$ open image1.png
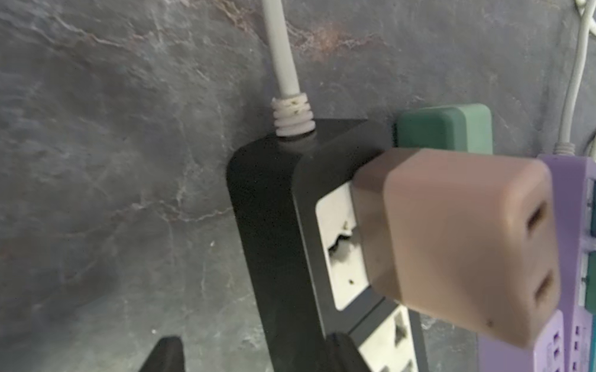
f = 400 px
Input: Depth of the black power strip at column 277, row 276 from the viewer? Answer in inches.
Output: It's 5.1 in away.
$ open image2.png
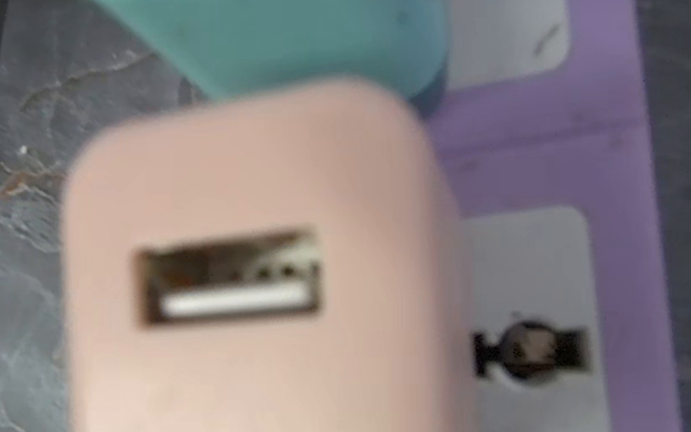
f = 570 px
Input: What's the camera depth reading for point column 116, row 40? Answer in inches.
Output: Close to 5.1 in.
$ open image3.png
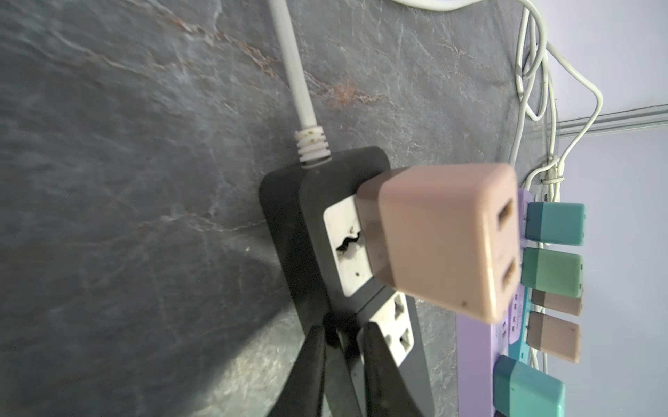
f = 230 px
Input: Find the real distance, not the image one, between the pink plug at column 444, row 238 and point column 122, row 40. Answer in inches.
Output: The distance is about 4.2 in.
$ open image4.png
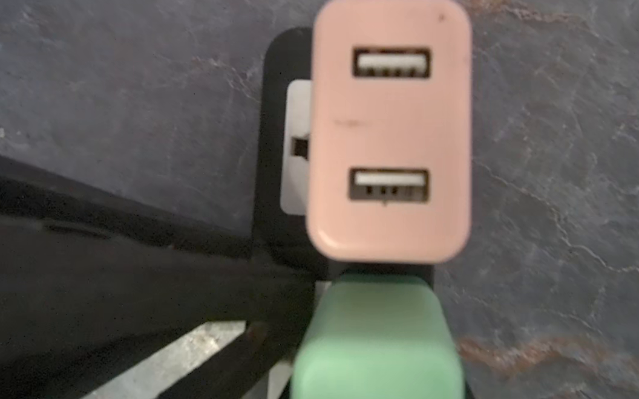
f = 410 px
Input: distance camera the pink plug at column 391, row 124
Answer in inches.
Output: 2.4 in or so.
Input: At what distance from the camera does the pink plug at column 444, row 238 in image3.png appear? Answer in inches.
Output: Roughly 2.6 in from the viewpoint.
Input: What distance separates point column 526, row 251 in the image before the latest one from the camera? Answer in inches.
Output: 10.4 in from the camera.
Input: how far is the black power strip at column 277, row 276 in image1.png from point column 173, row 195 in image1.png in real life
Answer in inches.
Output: Around 1.6 in, point to point.
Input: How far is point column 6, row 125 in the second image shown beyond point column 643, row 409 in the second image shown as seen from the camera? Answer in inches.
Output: Looks like 2.6 in.
